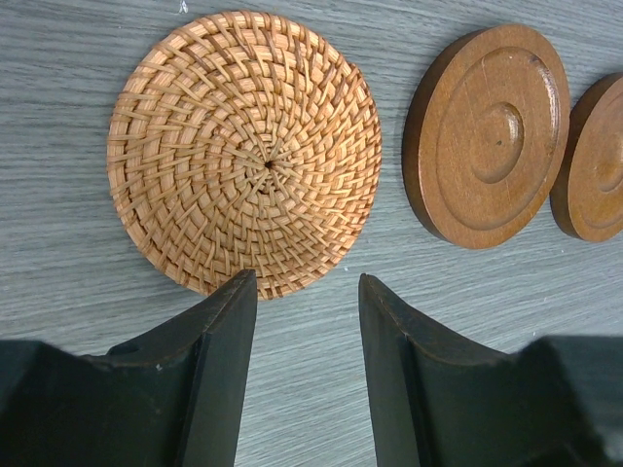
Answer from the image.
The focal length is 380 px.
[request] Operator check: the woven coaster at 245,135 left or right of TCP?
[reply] left
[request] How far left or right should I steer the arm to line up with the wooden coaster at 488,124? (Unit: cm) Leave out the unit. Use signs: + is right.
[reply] 9.0
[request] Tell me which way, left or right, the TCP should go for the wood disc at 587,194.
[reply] right
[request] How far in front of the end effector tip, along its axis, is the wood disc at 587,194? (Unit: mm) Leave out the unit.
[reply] 94
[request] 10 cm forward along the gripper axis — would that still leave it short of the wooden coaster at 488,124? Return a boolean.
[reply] false
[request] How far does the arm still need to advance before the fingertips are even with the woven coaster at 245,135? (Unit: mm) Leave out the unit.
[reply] 32
